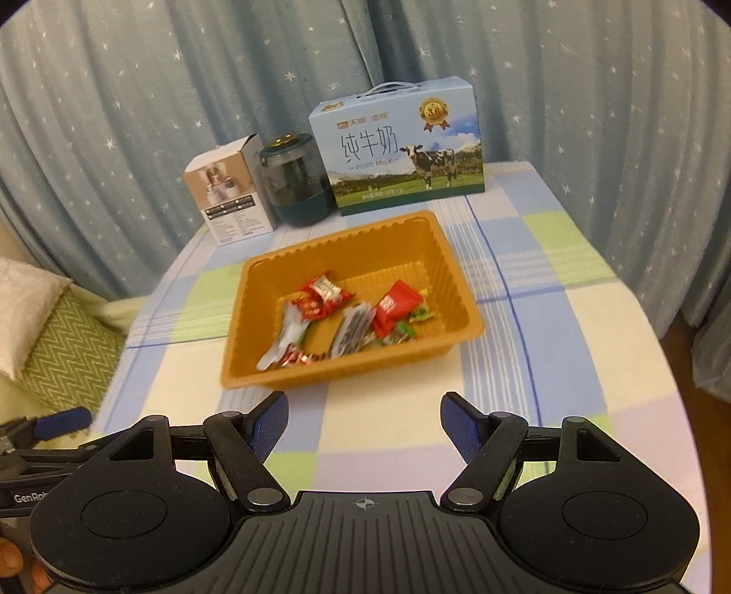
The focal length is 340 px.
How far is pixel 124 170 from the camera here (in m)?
0.73

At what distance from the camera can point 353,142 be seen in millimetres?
517

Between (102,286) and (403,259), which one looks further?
(102,286)

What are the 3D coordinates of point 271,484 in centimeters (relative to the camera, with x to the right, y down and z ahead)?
(-1.9, 3.4, 6.1)

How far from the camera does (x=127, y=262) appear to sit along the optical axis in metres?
1.02

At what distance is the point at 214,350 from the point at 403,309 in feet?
0.91

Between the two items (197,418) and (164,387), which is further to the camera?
(164,387)

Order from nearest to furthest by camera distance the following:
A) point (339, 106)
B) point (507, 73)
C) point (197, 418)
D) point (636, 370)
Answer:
point (636, 370)
point (197, 418)
point (339, 106)
point (507, 73)

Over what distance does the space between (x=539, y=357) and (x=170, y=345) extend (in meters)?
0.53

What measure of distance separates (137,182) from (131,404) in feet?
2.30

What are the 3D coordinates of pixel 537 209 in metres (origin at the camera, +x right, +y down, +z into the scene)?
(0.286, -0.177, 0.497)

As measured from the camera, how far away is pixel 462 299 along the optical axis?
328mm

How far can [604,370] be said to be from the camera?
0.29 meters

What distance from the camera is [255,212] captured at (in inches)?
24.38

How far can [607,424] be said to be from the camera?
25.4 cm

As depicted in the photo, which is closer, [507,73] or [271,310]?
[271,310]

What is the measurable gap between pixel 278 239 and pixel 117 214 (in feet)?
2.44

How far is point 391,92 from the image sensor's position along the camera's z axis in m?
0.48

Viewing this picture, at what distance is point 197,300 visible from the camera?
55.3cm

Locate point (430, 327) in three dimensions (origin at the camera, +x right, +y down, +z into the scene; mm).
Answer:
(76, 13, 390)

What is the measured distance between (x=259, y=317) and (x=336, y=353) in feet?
0.43

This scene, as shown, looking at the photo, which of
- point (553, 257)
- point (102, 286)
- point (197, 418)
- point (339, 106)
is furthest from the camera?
point (102, 286)

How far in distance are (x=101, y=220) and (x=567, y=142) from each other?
1.41 meters
